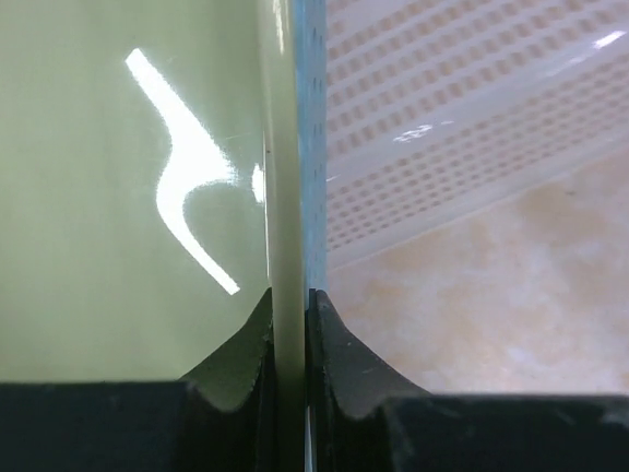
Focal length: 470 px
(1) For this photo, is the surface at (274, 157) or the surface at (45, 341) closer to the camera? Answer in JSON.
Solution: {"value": "surface at (274, 157)"}
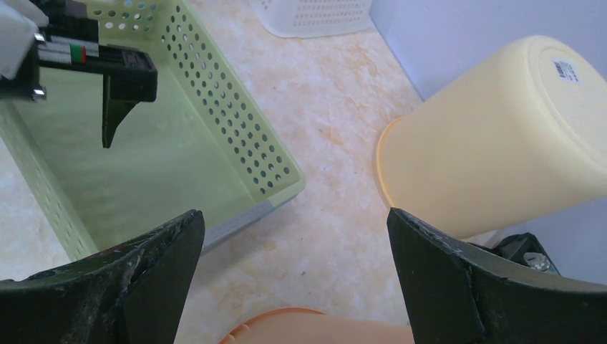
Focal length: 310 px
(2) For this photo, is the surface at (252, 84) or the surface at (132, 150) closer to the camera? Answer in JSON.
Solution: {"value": "surface at (132, 150)"}
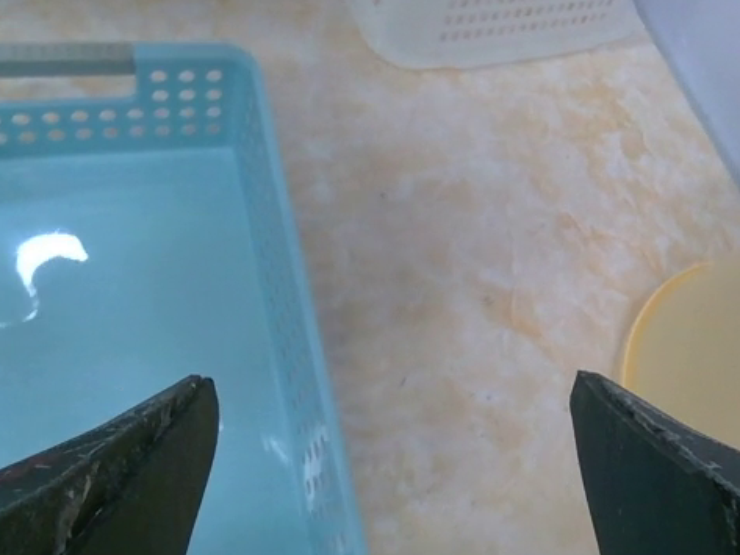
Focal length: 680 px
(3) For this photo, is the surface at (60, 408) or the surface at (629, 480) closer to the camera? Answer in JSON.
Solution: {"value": "surface at (629, 480)"}
